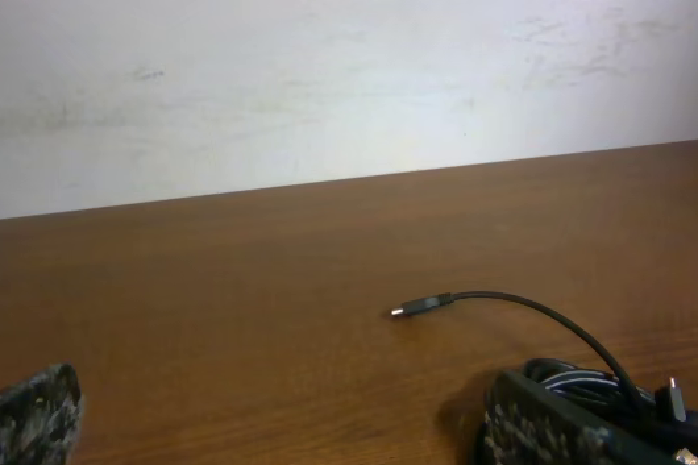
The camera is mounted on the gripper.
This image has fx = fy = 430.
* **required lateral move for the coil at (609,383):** Right
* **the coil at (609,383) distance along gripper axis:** 5.1 in
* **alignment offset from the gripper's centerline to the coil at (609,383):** Right by 7.9 in; down by 5.1 in
